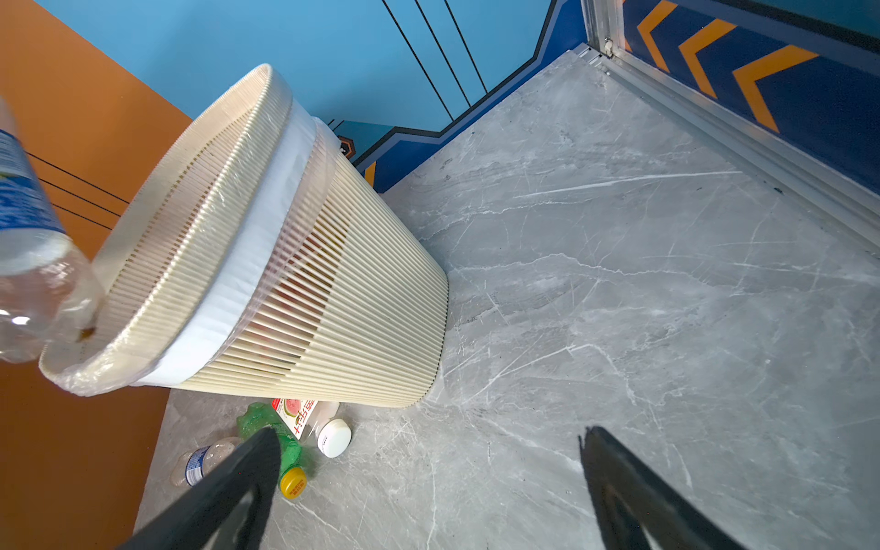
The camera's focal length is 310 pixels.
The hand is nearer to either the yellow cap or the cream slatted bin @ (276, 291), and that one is the cream slatted bin.
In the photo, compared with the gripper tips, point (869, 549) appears lower.
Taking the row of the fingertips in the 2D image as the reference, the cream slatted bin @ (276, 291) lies above it.
